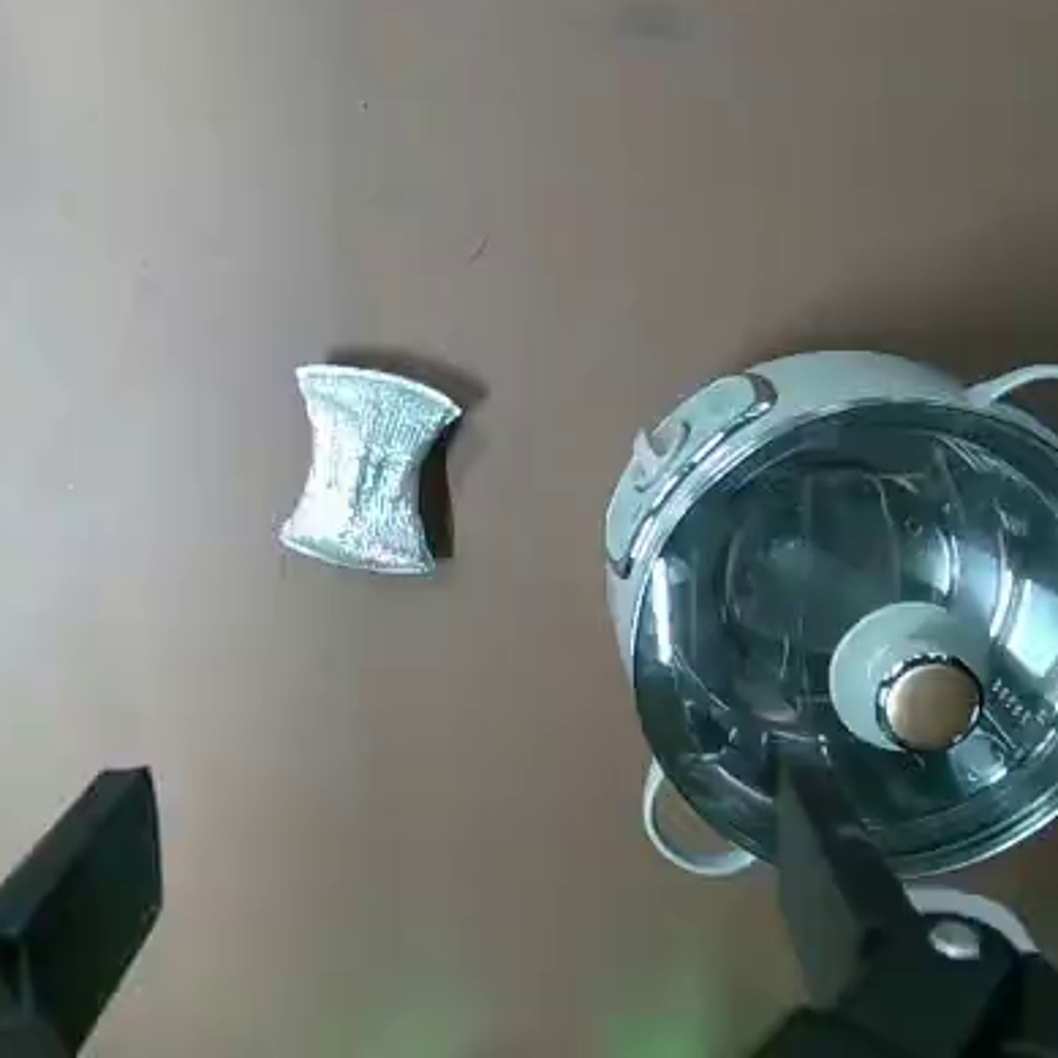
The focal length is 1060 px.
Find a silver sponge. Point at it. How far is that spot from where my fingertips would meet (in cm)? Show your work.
Where the fingertips would meet: pixel (478, 779), depth ≈ 15.6 cm
Silver sponge: pixel (365, 463), depth ≈ 59.3 cm
Forward = object depth − fingertip depth = 59.3 − 15.6 = 43.7 cm
Right of the fingertips ≈ -8.7 cm
Down from the fingertips ≈ -2.4 cm
Total distance = √(forward² + right² + down²) = √(43.7² + (-8.7)² + (-2.4)²) = 44.6 cm
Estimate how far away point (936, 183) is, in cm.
57.2
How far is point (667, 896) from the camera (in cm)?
66.4
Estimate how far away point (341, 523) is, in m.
0.60
